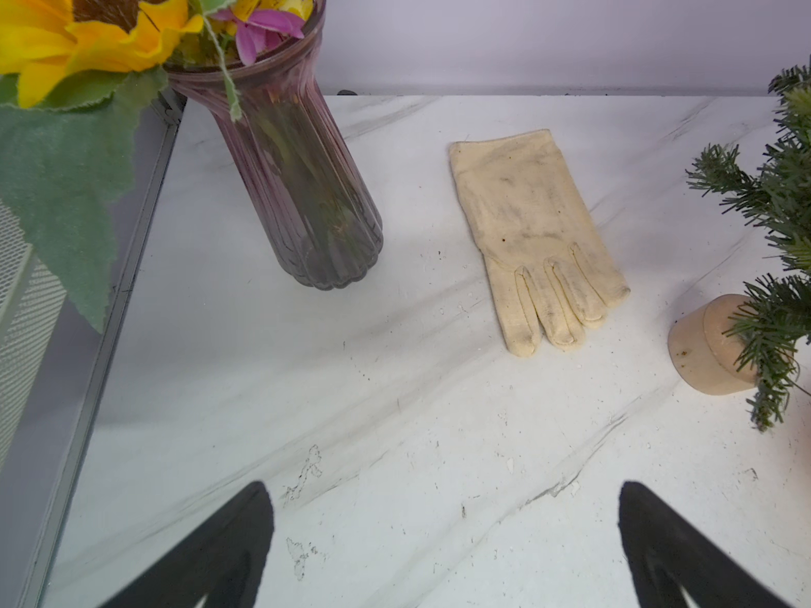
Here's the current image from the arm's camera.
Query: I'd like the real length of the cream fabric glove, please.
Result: about 24.6 cm
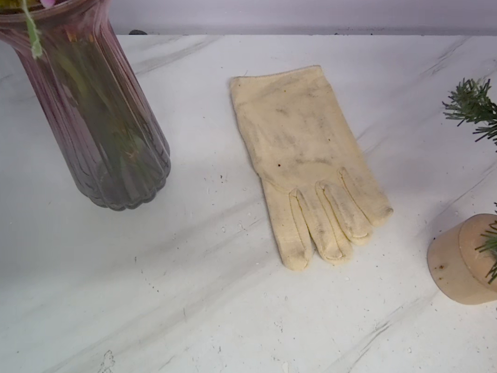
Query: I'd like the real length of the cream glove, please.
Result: about 24.6 cm
